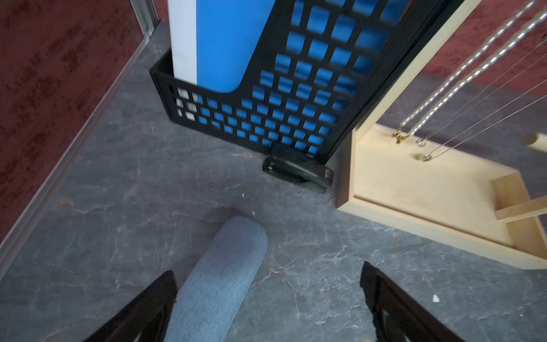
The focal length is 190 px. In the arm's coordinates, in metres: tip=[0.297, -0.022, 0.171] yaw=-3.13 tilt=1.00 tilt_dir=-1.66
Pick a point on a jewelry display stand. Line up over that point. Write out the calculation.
Jewelry display stand: pixel (439, 200)
Going straight down, the gripper lands at: (252, 283)
Gap right in the image ≈ 0.313 m
Gap up in the image ≈ 0.114 m
Image right, in the arm's axes = (cos(yaw), sin(yaw)) = (cos(-3.13), sin(-3.13)) = (-1.000, -0.012)
Image up, in the arm's axes = (-sin(yaw), cos(yaw)) = (0.012, -1.000)
Move = gap right · image right + gap up · image up = 0.313 · (-1.000, -0.012) + 0.114 · (0.012, -1.000) = (-0.312, -0.118) m
Goal = tip + move = (0.297, -0.022) + (-0.312, -0.118) = (-0.015, -0.140) m
Length of the move = √((-0.312)² + (-0.118)²) = 0.334 m
Lined up before moving (within 0.02 m)? 0.334 ≥ 0.02, so no
